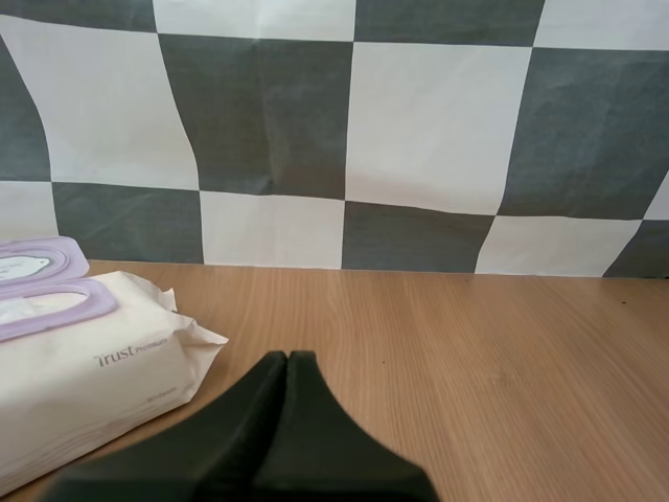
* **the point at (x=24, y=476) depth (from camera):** 0.222 metres
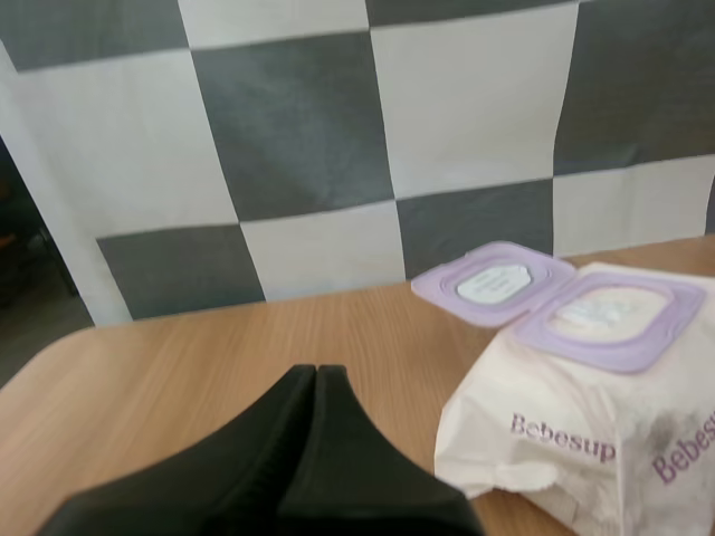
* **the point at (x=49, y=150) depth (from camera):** 0.404 metres
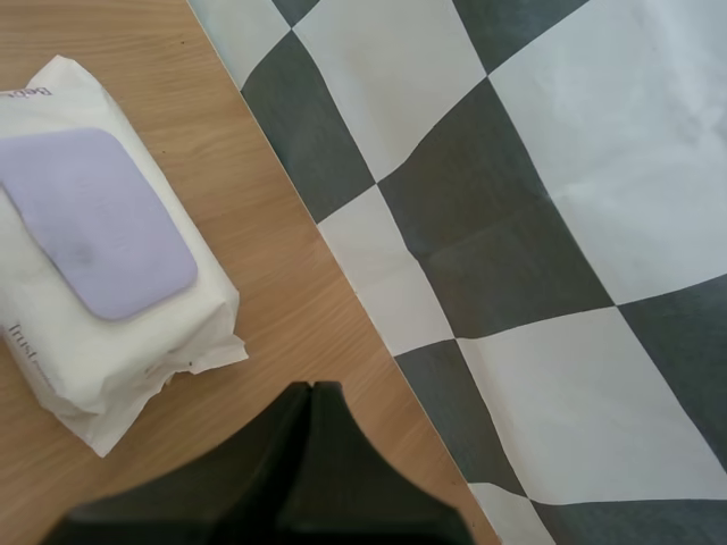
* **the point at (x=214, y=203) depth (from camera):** 0.383 metres
